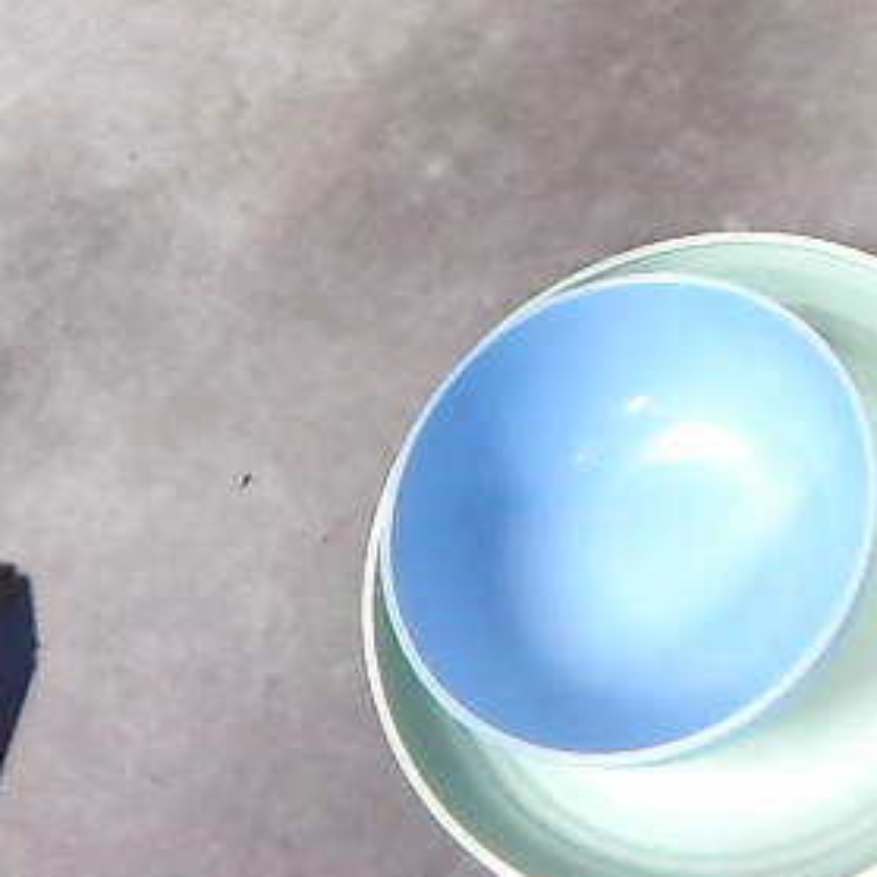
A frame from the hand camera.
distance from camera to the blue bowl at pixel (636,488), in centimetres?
The depth is 42.9 cm.
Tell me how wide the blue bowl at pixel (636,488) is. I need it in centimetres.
Just about 13.0 cm.
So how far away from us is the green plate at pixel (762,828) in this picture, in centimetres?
Roughly 36.8 cm from the viewpoint.
